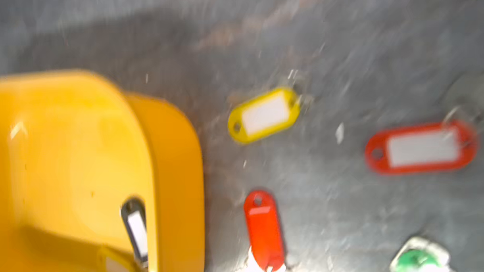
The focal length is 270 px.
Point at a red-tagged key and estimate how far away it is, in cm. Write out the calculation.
Position in the image: (440, 146)
Opposite edges: (418, 125), (424, 171)
Span in the image = √((424 − 418)² + (171 − 125)²) = 46 px
Physical span ≈ 2.2 cm
Distance from the camera = focal length × physical span ÷ span in the image = 270 × 2.2 ÷ 46 = 12.9 cm
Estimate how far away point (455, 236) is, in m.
0.135
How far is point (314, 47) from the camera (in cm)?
15.4
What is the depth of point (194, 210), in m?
0.165
